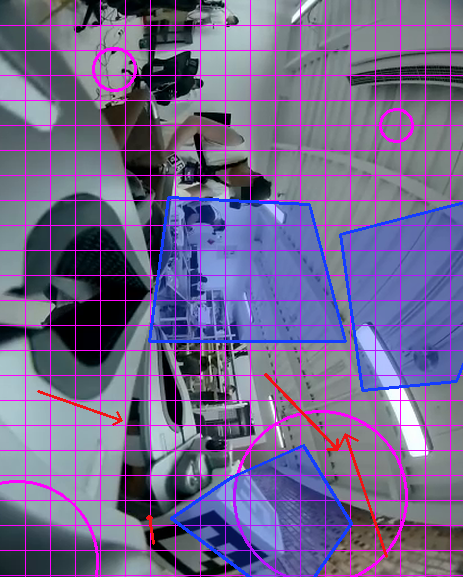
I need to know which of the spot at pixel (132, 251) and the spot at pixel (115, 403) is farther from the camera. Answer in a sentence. Of the spot at pixel (132, 251) and the spot at pixel (115, 403), the more remote from the camera is the spot at pixel (132, 251).
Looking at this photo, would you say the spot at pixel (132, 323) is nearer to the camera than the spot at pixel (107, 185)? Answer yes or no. No.
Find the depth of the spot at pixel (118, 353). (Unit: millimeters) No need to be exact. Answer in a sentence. The z-distance from the camera to the spot at pixel (118, 353) is 64 millimetres.
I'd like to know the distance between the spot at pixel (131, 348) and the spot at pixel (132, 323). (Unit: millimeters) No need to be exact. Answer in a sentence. The 3D distance between the spot at pixel (131, 348) and the spot at pixel (132, 323) comes to 12 millimetres.
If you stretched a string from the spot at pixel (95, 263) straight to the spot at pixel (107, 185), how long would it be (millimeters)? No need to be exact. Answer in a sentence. As the crow flies, the spot at pixel (95, 263) to the spot at pixel (107, 185) is 43 millimetres.
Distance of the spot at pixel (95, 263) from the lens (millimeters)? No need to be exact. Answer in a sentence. Looking through the camera, the spot at pixel (95, 263) is about 76 millimetres away.
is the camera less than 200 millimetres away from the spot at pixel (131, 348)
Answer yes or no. Yes.
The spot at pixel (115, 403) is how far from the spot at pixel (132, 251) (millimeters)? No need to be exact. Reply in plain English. Straight-line distance, the spot at pixel (132, 251) to the spot at pixel (115, 403): 69 millimetres.
